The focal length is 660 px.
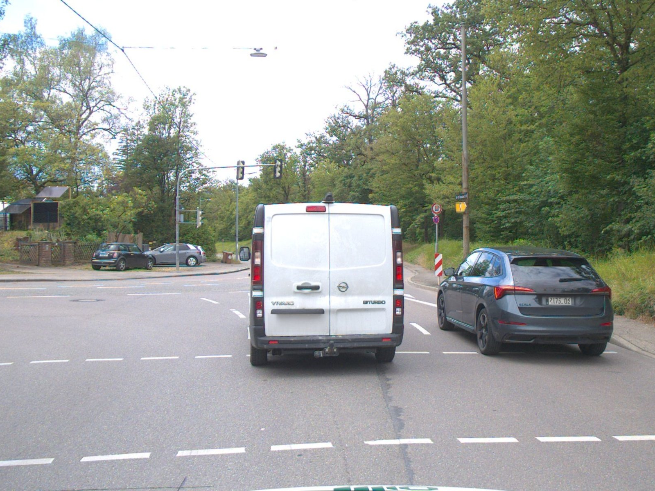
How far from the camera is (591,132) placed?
21429mm

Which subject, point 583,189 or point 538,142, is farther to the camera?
point 538,142

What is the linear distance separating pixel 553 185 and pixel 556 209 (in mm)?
1784

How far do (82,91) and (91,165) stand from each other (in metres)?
13.4

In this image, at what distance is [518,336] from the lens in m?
8.26

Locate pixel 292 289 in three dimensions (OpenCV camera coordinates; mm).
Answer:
(-385, 471, 7367)

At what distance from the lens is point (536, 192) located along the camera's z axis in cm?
2979

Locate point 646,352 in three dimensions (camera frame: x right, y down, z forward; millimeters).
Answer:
(4593, 1470, 9378)

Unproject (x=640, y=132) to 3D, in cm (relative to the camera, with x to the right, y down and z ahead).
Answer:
(988, -341, 2053)

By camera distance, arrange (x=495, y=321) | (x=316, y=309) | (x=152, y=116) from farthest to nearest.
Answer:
(x=152, y=116) > (x=495, y=321) > (x=316, y=309)

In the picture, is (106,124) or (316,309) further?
(106,124)

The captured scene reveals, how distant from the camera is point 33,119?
4741 cm

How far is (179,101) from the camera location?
54.9 meters

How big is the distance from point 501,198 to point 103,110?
3659 centimetres

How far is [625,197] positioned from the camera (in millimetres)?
20545

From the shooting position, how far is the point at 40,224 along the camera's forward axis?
41161 millimetres

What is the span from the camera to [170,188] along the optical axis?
2204 inches

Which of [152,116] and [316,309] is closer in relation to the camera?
[316,309]

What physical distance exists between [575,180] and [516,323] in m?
15.6

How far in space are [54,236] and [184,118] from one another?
19.9 m

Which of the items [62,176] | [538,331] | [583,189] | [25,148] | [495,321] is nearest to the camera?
[538,331]

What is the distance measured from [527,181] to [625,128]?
31.8ft

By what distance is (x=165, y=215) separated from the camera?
184 feet
